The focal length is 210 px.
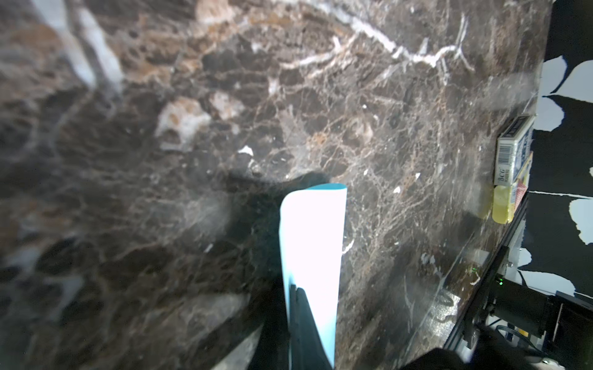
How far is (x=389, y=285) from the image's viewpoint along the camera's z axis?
16.0 centimetres

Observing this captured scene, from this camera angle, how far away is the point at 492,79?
22.9 centimetres

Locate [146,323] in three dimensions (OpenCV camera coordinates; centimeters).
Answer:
(-4.6, 4.4, 6.7)

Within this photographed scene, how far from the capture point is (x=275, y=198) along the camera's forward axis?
0.088m

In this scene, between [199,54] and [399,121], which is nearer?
[199,54]

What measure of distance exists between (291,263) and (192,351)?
47mm

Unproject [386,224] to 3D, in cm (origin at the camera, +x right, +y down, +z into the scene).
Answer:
(6.6, 2.9, 14.4)

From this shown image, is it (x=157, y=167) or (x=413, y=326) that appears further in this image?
(x=413, y=326)

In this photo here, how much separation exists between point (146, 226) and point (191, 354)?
0.050 metres

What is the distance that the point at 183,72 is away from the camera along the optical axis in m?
0.062

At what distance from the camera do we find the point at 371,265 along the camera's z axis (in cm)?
14.1

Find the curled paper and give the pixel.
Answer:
(312, 239)

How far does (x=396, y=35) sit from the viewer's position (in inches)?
4.68

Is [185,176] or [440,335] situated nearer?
[185,176]

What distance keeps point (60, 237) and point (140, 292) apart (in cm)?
2.5

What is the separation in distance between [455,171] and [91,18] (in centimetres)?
26.4

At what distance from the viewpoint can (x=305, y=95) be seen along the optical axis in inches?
3.50

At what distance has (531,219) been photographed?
1.746 feet

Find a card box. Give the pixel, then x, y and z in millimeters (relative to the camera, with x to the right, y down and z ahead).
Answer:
[513, 150], at (286, -35, 267)
